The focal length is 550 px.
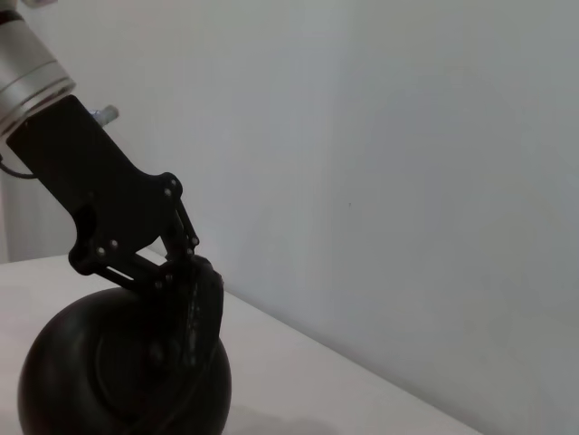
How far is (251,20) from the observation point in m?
0.592

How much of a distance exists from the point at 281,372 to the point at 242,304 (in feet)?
0.511

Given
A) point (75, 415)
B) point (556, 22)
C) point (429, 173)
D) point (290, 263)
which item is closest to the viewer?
point (75, 415)

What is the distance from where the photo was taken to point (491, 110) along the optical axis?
41.3 cm

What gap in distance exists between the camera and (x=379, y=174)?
0.497 m

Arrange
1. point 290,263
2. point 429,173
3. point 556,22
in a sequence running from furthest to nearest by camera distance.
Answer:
1. point 290,263
2. point 429,173
3. point 556,22

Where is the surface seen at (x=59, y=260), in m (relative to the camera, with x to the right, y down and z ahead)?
(-0.328, 0.058, 0.768)

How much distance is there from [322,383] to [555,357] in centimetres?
19.3

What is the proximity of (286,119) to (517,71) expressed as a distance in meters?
0.244

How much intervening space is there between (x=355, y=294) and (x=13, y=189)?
0.928 meters

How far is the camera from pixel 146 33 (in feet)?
2.427

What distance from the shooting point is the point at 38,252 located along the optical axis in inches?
44.45

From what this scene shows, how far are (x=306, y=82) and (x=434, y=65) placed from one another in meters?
0.145

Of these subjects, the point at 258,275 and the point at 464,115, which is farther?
the point at 258,275

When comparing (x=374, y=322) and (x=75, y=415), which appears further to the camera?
(x=374, y=322)

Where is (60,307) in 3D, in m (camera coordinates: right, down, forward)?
(-0.263, 0.099, 0.619)

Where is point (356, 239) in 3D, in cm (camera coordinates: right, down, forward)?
(5.9, 2.0, 52.7)

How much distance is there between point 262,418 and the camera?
440 millimetres

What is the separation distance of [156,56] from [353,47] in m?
0.333

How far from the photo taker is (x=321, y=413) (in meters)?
0.449

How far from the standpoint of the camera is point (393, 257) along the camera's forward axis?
19.57 inches

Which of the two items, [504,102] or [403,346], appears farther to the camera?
[403,346]

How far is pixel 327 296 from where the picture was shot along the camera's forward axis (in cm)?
56.6
